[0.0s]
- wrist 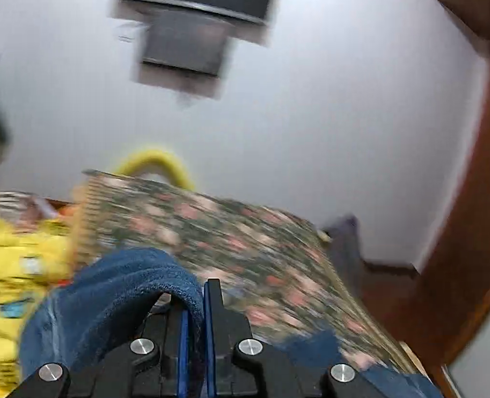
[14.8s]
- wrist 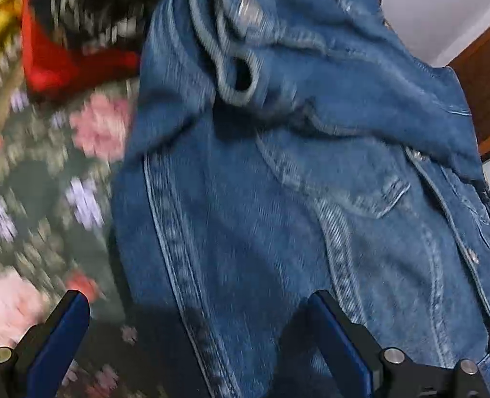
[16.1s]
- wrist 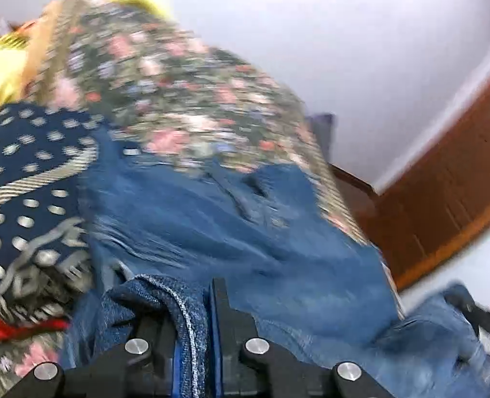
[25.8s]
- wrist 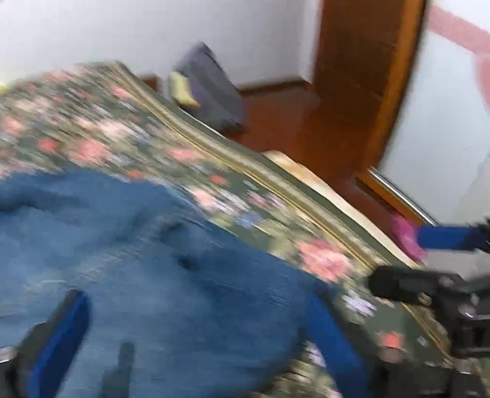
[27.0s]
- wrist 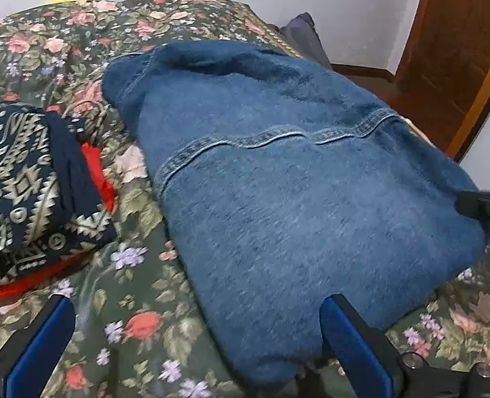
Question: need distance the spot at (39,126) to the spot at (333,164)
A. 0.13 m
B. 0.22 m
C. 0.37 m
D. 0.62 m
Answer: B. 0.22 m

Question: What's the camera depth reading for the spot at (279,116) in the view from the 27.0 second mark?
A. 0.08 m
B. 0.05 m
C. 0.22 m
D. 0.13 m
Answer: C. 0.22 m

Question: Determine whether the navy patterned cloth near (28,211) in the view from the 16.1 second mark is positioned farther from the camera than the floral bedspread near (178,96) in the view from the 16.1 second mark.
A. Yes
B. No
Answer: B. No

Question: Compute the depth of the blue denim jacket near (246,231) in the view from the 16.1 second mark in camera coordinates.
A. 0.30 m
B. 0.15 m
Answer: A. 0.30 m

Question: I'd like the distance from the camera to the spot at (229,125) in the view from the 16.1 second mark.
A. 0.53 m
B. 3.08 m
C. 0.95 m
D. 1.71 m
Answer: A. 0.53 m

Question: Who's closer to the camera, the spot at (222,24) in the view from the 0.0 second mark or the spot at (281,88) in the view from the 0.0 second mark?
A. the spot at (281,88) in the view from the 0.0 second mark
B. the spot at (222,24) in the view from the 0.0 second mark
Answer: B. the spot at (222,24) in the view from the 0.0 second mark

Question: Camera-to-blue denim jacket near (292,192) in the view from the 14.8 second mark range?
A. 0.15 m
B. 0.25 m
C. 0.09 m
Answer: A. 0.15 m

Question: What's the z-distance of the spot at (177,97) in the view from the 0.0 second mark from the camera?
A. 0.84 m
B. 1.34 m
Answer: B. 1.34 m

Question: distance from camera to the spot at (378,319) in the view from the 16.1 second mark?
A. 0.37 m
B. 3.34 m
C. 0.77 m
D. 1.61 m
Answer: A. 0.37 m

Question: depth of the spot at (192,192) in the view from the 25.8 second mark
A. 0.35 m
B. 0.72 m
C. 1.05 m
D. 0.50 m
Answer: A. 0.35 m

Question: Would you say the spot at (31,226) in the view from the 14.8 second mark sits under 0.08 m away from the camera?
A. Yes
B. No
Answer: B. No

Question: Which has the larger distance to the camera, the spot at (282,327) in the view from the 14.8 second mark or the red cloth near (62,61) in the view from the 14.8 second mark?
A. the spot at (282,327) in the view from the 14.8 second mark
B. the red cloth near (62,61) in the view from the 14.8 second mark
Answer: B. the red cloth near (62,61) in the view from the 14.8 second mark

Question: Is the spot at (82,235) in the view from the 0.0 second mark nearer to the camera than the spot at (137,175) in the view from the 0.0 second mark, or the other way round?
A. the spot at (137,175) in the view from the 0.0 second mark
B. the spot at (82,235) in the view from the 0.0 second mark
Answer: B. the spot at (82,235) in the view from the 0.0 second mark

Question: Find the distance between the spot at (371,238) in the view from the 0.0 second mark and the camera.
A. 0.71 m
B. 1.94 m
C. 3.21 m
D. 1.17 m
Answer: B. 1.94 m

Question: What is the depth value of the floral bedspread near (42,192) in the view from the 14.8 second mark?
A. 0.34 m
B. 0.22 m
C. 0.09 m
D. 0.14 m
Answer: D. 0.14 m

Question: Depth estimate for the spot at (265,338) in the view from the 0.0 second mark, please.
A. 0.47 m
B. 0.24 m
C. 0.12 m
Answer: A. 0.47 m

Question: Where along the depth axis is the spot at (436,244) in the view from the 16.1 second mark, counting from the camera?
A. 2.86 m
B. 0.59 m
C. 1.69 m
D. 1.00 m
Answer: C. 1.69 m

